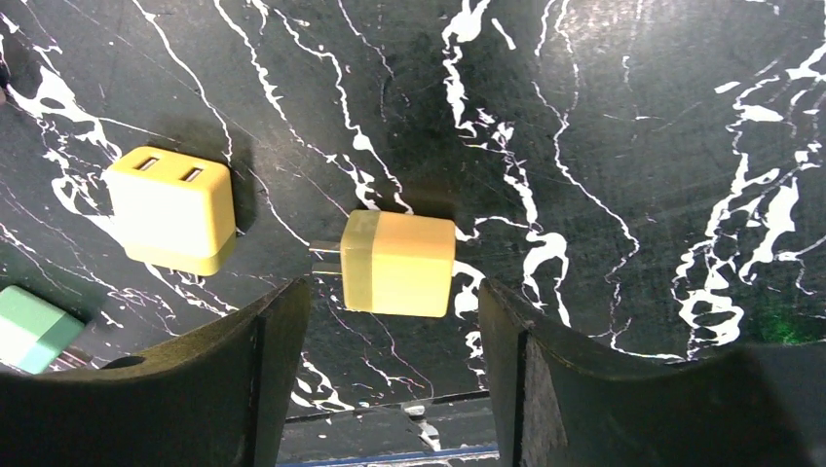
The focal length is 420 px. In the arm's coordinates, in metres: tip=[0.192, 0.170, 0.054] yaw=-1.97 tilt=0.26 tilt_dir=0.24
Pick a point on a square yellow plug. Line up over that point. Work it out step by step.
Square yellow plug: at (170, 189)
Going straight down, the gripper lands at: (399, 256)
Offset right in the picture ≈ -0.087 m
Offset up in the picture ≈ 0.023 m
Picture right, in the arm's axes = (cos(yaw), sin(yaw)) = (cos(-1.97), sin(-1.97)) = (-0.389, -0.921)
Picture up, in the arm's axes = (-sin(yaw), cos(yaw)) = (0.921, -0.389)
Move = offset right × picture right + offset up × picture up = -0.087 × (-0.389, -0.921) + 0.023 × (0.921, -0.389) = (0.055, 0.071) m
Goal = tip + move = (0.192, 0.170) + (0.055, 0.071) = (0.247, 0.241) m
Distance to move = √(0.055² + 0.071²) = 0.090 m
Already lined up (within 0.02 m)? 0.090 ≥ 0.02, so no
